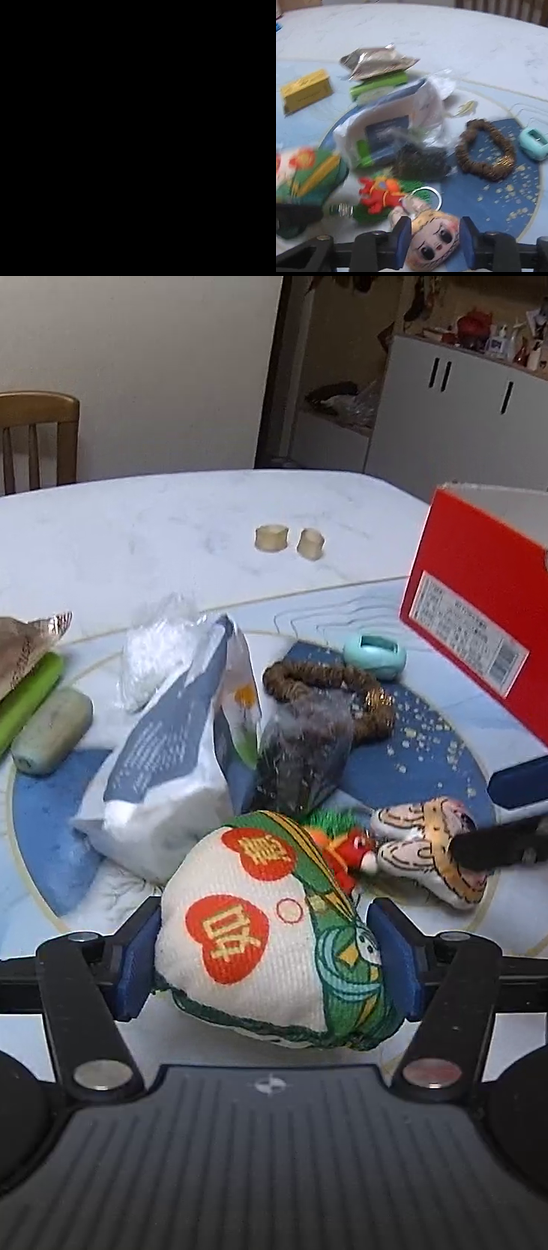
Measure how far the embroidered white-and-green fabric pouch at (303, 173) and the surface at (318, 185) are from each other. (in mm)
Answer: 14 millimetres
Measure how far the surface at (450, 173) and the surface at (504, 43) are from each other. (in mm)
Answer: 308 millimetres
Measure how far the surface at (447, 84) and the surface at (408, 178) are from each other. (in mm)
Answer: 135 millimetres
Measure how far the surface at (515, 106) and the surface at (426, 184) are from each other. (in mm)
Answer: 162 millimetres
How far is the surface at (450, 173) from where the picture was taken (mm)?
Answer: 240 millimetres
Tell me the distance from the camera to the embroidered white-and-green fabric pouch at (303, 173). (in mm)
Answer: 166 millimetres
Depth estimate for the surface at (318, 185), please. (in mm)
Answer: 170 millimetres
